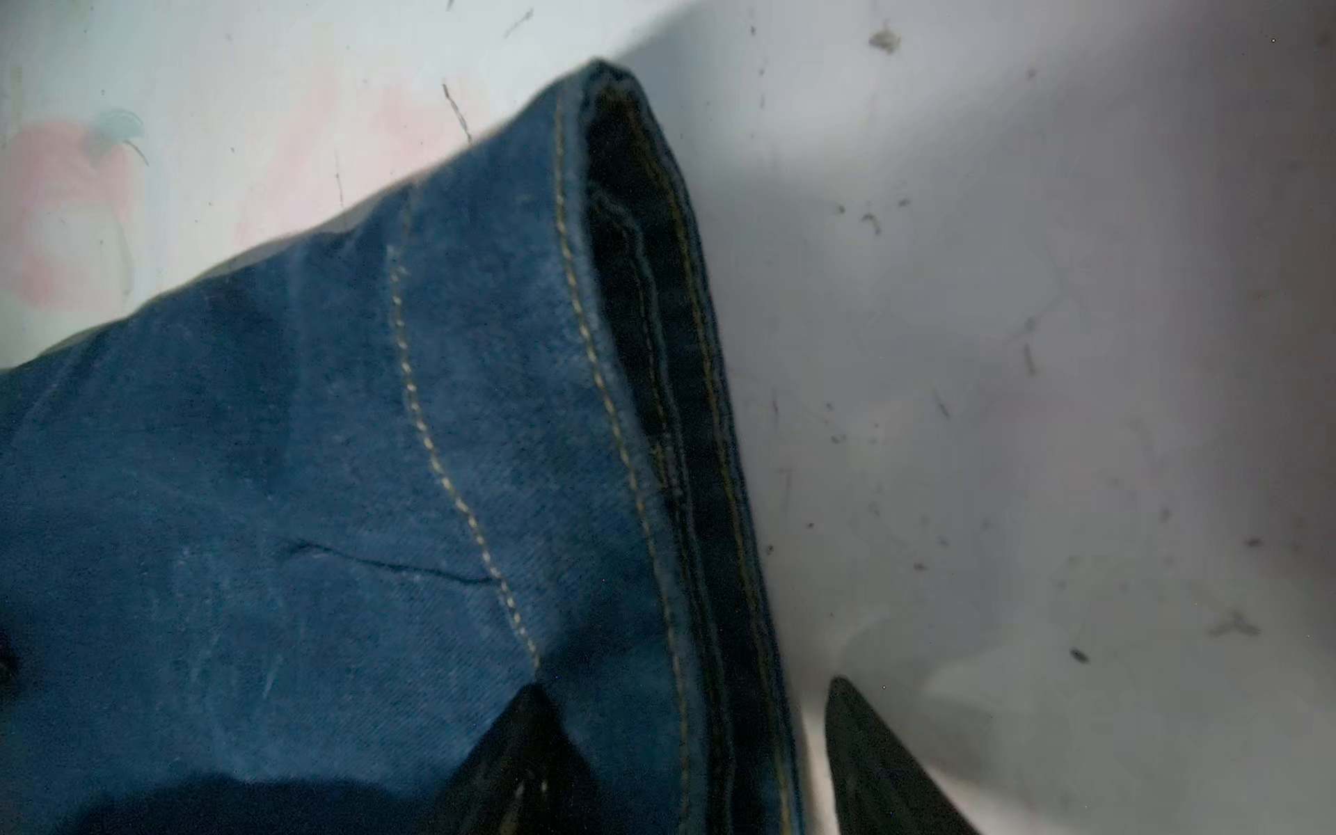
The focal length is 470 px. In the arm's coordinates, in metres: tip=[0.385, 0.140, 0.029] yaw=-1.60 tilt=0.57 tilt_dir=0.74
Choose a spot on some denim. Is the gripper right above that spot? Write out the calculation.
Denim: at (373, 488)
Where the gripper would land: (700, 668)
Error right in the image ~ -0.056 m
Error up in the image ~ 0.040 m
Image right, in the arm's axes = (cos(yaw), sin(yaw)) = (cos(-1.60), sin(-1.60)) = (-0.029, -1.000)
Image up, in the arm's axes = (-sin(yaw), cos(yaw)) = (1.000, -0.029)
Move = error right * image right + error up * image up = -0.056 * (-0.029, -1.000) + 0.040 * (1.000, -0.029) = (0.042, 0.055) m
New position = tip + move = (0.385, 0.140) + (0.042, 0.055) = (0.427, 0.195) m
Length of the move = sqrt(0.042**2 + 0.055**2) = 0.069 m
Lined up (within 0.02 m)? 0.069 >= 0.02, so no
